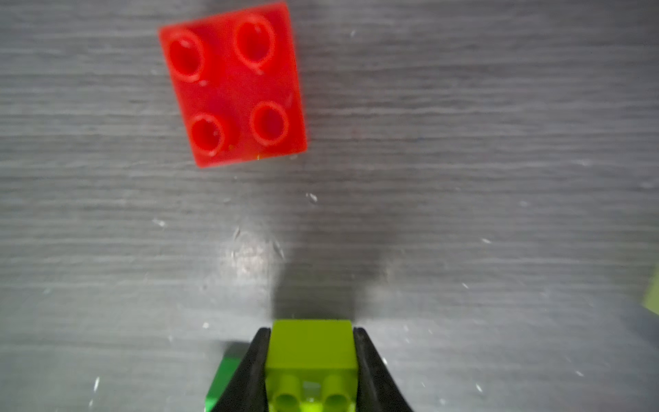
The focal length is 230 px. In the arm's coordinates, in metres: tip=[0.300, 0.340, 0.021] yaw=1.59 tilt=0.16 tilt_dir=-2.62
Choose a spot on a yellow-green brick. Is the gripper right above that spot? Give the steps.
Yellow-green brick: pixel (311, 350)
Spot straight below the gripper: (320, 339)
Error right in the image ≈ -0.002 m
Error up in the image ≈ 0.010 m (measured parallel to the ground, though from here the point appears below the landing spot)
Image right, in the arm's axes = (cos(yaw), sin(yaw)) = (cos(1.59), sin(1.59)) = (-0.019, 1.000)
Image up, in the arm's axes = (-sin(yaw), cos(yaw)) = (-1.000, -0.019)
Move = error right × image right + error up × image up = -0.002 × (-0.019, 1.000) + 0.010 × (-1.000, -0.019) = (-0.010, -0.002) m
Target = tip + move = (0.300, 0.340) + (-0.010, -0.002) = (0.290, 0.338) m
Distance to move = √((-0.010)² + (-0.002)²) = 0.010 m
Lined up (within 0.02 m)? 0.010 < 0.02, so yes
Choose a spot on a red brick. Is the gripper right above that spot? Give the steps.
Red brick: pixel (233, 83)
Spot straight below the gripper: (320, 339)
Error right in the image ≈ -0.021 m
Error up in the image ≈ 0.086 m
Image right, in the arm's axes = (cos(yaw), sin(yaw)) = (cos(1.59), sin(1.59)) = (-0.019, 1.000)
Image up, in the arm's axes = (-sin(yaw), cos(yaw)) = (-1.000, -0.019)
Move = error right × image right + error up × image up = -0.021 × (-0.019, 1.000) + 0.086 × (-1.000, -0.019) = (-0.086, -0.023) m
Target = tip + move = (0.300, 0.340) + (-0.086, -0.023) = (0.214, 0.317) m
Distance to move = √((-0.086)² + (-0.023)²) = 0.089 m
Lined up (within 0.02 m)? 0.089 ≥ 0.02, so no
